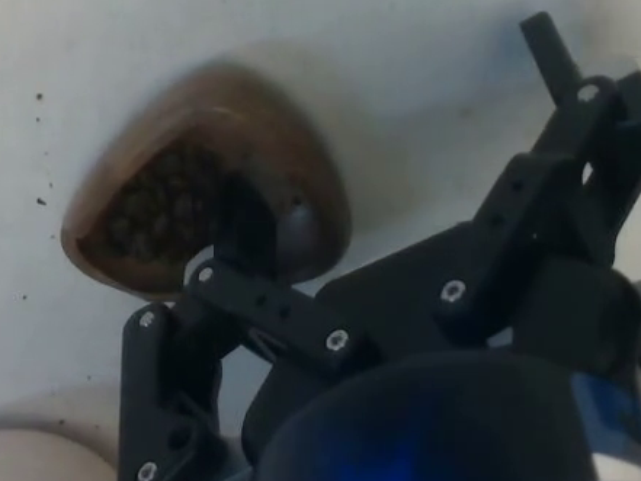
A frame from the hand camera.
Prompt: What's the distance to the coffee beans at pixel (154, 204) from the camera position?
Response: 0.282 metres

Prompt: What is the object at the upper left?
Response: It is a brown, rounded triangular bowl holding dark bean-like pieces.

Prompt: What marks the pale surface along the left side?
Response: Small dark specks are scattered across it.

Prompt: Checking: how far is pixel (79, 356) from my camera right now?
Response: 0.351 metres

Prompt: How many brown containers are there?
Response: Just one.

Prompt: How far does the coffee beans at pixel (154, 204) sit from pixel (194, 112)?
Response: 0.050 metres

